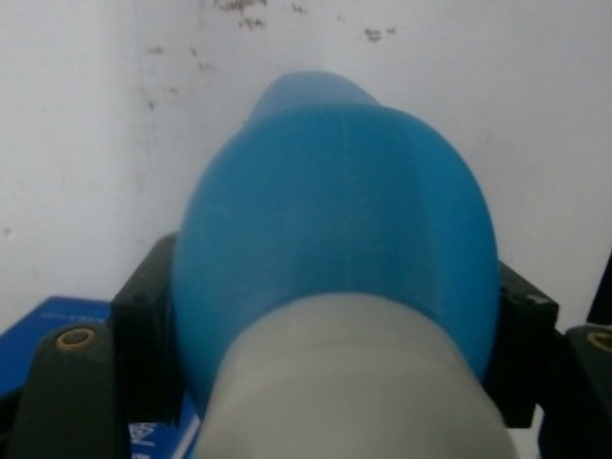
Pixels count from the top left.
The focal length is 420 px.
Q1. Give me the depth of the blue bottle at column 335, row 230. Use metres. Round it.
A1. 0.07 metres.

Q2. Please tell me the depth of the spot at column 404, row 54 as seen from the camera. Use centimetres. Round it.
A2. 24 centimetres.

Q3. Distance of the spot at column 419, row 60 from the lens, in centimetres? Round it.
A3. 24 centimetres.

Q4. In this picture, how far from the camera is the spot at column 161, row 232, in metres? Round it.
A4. 0.28 metres.

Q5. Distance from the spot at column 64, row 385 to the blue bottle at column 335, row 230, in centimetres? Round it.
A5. 5 centimetres.

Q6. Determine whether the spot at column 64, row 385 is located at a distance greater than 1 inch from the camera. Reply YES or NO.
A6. YES.

